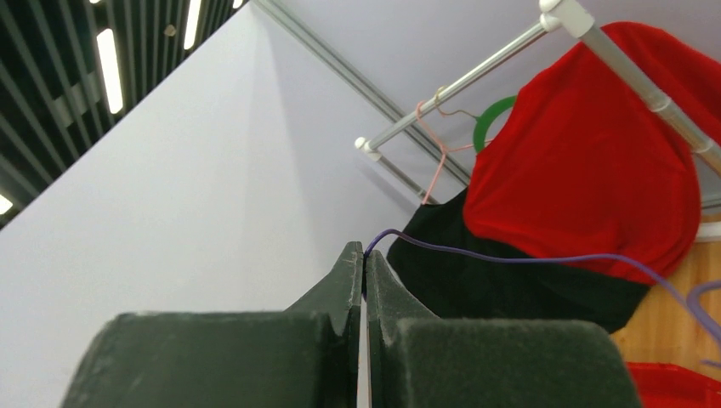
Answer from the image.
Which is at a greater distance from the camera, the spot at (100, 229) or the spot at (231, 181)?

the spot at (231, 181)

Find the depth of the spot at (488, 48).

approximately 27.2 inches

Tell me which of the spot at (661, 368) and the spot at (699, 287) is more distant from the lens.

the spot at (699, 287)

Does the spot at (82, 65) appear closer to the camera than the spot at (206, 179) in this picture?

no

Estimate, in the real 3D scene, the distance from the spot at (100, 229) to the spot at (699, 287).

approximately 39.5 inches

